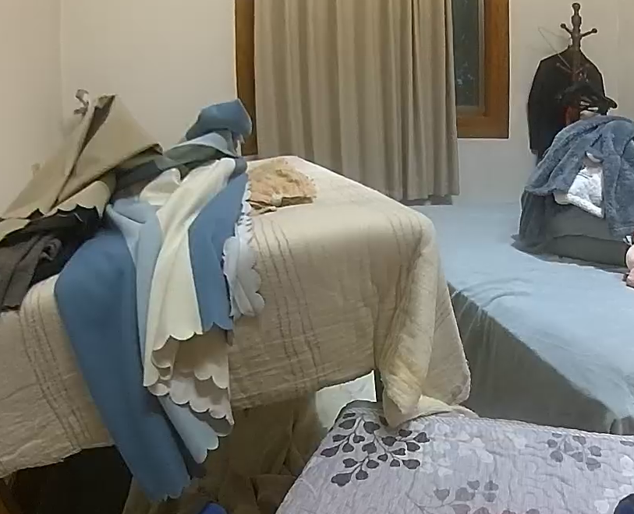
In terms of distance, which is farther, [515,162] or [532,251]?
[515,162]

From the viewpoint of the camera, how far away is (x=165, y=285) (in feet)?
2.051

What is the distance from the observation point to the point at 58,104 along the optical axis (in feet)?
7.322

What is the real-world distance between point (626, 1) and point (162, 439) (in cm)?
368.0

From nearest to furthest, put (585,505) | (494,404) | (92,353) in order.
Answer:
(585,505)
(92,353)
(494,404)

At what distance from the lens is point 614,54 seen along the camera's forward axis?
2.650m

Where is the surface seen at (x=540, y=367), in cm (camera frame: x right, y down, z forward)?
(50.2, 24.0, 97.5)

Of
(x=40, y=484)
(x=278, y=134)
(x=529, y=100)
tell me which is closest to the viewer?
(x=40, y=484)

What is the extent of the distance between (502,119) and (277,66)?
57.08 inches

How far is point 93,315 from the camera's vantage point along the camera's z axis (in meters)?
0.625

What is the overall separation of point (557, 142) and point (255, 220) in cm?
128.0

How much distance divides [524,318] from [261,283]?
74.2cm

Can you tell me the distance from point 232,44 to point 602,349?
92.66 inches

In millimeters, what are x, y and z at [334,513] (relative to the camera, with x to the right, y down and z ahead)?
(12, 320, 540)

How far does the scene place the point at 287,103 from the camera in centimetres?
251.7

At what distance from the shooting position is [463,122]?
283.9 cm

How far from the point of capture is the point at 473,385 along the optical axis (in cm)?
129.7

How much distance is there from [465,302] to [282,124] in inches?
63.30

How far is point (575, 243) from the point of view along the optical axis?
5.121 feet

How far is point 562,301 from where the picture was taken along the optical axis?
1168 millimetres

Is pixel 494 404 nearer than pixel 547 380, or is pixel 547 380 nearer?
pixel 547 380

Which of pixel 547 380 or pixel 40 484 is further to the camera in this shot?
pixel 40 484

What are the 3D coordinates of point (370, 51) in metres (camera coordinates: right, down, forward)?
(0.241, -1.163, 2.492)
